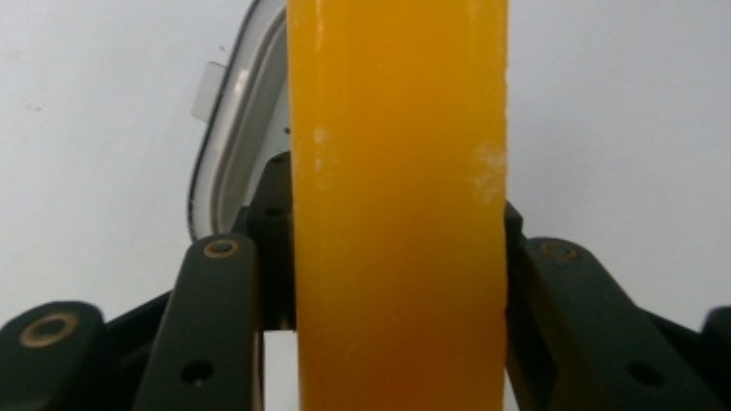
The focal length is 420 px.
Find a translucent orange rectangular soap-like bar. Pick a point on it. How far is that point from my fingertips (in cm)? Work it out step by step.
Where the fingertips would meet: at (376, 203), depth ~ 11.2 cm
Translucent orange rectangular soap-like bar: at (397, 27), depth ~ 6.9 cm
Forward = object depth - fingertip depth = 6.9 - 11.2 = -4.3 cm
Right of the fingertips ~ 0.0 cm
Down from the fingertips ~ -3.0 cm
Straight-line distance = sqrt(forward**2 + right**2 + down**2) = sqrt((-4.3)**2 + 0.0**2 + (-3.0)**2) = 5.2 cm
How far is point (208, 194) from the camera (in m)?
0.156
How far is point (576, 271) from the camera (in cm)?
7.1
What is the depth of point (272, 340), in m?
0.202
